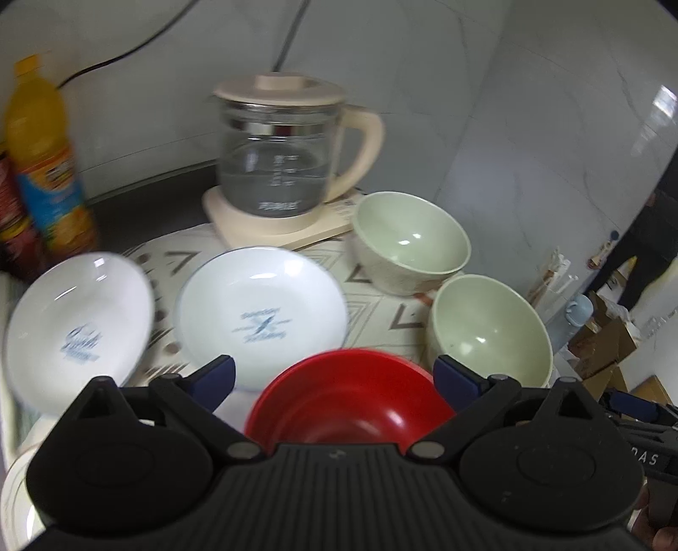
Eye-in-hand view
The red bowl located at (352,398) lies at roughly 244 mm from the camera.
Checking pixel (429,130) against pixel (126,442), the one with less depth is pixel (126,442).
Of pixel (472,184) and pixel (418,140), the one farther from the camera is pixel (472,184).
